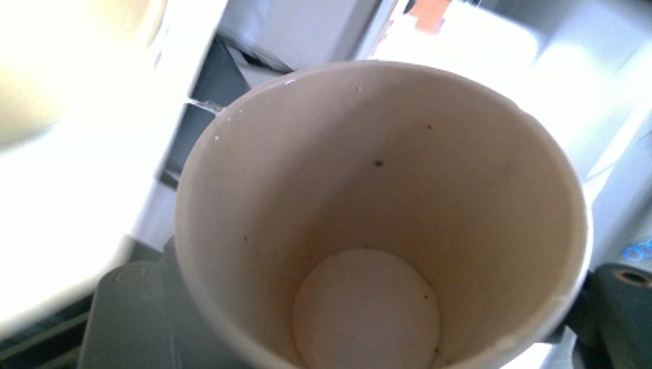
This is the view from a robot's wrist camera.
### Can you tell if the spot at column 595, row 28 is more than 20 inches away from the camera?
Yes

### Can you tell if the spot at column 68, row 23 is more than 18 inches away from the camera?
No

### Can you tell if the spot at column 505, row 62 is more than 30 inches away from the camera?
Yes

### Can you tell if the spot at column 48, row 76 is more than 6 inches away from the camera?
Yes

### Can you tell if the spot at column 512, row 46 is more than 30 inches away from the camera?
Yes

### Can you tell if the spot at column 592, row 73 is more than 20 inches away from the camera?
Yes

